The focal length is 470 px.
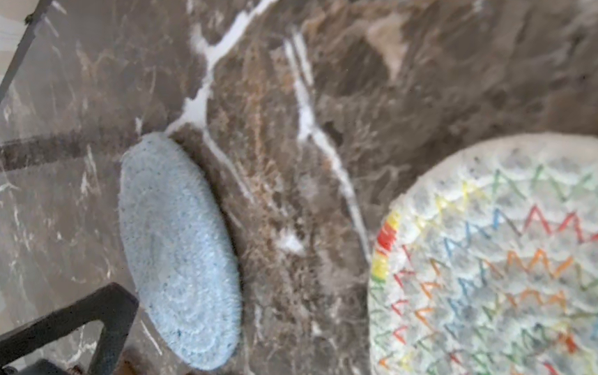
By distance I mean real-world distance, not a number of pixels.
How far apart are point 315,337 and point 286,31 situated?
0.100m

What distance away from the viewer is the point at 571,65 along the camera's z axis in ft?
0.275

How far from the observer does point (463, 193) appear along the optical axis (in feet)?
0.326

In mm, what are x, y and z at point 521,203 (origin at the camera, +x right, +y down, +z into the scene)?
(46, 3, 89)

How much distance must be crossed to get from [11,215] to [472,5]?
0.526m

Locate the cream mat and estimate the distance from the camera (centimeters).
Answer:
(591, 348), 8.5 centimeters

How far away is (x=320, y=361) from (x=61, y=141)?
0.818ft

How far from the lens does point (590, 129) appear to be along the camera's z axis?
8.4 cm

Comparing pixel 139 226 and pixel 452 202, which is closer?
pixel 452 202

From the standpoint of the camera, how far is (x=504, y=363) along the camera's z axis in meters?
0.102

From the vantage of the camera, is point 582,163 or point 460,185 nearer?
point 582,163

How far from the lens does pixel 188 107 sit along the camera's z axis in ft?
0.678

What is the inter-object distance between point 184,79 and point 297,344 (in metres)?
0.109

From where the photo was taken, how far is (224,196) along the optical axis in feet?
0.657

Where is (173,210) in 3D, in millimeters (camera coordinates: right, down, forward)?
(-53, 10, 224)

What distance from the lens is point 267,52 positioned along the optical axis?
6.19 inches

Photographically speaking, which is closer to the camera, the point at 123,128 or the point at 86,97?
the point at 123,128

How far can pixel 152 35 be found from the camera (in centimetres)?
21.4
